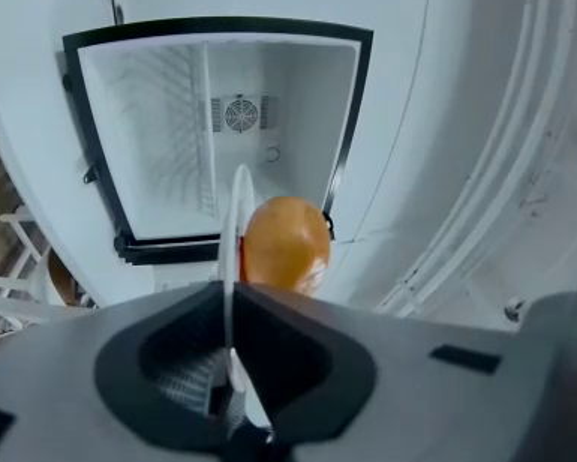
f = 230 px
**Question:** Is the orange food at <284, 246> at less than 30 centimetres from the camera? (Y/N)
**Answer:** Y

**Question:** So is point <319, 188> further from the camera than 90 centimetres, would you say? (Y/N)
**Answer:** N

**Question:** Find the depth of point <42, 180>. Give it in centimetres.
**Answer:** The depth is 16.8 centimetres.

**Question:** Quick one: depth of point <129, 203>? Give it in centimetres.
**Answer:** 35.9 centimetres from the camera.

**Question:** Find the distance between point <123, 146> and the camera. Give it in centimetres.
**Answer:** It's 32.7 centimetres away.

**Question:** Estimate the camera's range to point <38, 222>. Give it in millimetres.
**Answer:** Maybe 182 millimetres.

